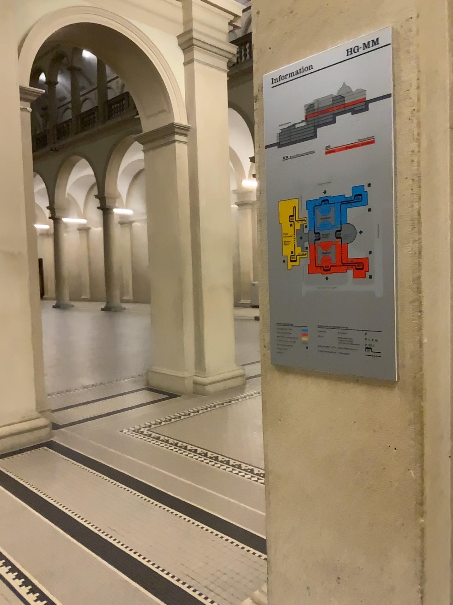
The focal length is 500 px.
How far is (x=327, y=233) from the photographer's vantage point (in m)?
1.43

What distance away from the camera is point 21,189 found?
4453 mm

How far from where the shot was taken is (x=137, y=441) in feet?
14.1

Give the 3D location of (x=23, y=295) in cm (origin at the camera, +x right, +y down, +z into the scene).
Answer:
(-179, 0, 446)

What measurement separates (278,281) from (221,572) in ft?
5.38

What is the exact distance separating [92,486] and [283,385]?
2.43 meters

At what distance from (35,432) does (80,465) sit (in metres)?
0.84

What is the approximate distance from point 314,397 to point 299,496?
327 millimetres

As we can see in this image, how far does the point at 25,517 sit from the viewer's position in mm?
3098

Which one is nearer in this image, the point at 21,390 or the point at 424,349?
the point at 424,349

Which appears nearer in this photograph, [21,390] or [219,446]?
[219,446]

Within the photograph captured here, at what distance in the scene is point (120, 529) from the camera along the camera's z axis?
2898 millimetres

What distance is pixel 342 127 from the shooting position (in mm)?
1376

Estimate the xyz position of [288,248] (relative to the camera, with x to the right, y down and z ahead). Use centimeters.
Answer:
(19, -14, 153)

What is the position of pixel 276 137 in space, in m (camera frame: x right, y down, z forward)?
(0.16, -0.49, 1.54)

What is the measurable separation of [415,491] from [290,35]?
133cm

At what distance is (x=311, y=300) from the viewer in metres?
1.48

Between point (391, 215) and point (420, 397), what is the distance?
471 millimetres

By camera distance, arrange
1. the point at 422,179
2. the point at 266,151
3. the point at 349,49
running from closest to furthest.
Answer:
1. the point at 422,179
2. the point at 349,49
3. the point at 266,151

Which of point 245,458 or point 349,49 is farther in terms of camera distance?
point 245,458

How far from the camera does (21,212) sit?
4449mm

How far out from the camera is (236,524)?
2.89 meters

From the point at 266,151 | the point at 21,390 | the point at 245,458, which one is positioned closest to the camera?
the point at 266,151
